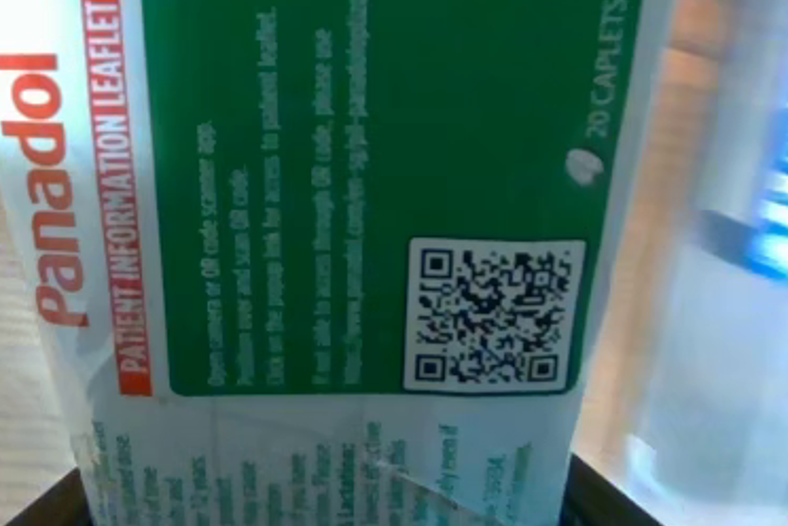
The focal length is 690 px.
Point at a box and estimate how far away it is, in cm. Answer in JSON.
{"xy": [314, 66], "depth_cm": 5.1}
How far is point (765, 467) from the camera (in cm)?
25.3
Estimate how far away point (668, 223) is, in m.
0.23
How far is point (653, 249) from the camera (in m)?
0.23
